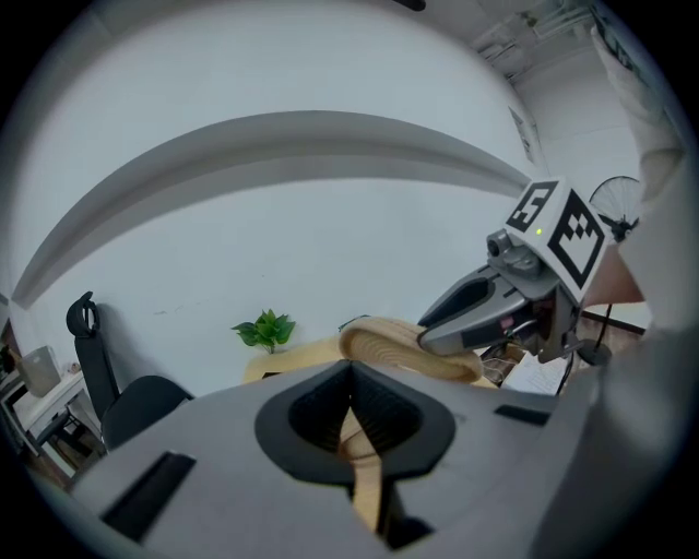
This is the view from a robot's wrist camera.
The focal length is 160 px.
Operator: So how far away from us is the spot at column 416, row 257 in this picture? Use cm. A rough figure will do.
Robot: It's 70 cm away.
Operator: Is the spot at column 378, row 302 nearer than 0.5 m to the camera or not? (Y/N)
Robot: N
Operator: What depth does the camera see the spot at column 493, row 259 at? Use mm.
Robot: The depth is 142 mm.
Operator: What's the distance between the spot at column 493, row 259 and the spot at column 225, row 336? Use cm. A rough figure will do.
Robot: roughly 75 cm
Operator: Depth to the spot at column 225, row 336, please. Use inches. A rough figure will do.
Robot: Roughly 20 in from the viewpoint.
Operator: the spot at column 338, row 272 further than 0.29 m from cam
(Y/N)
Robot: Y
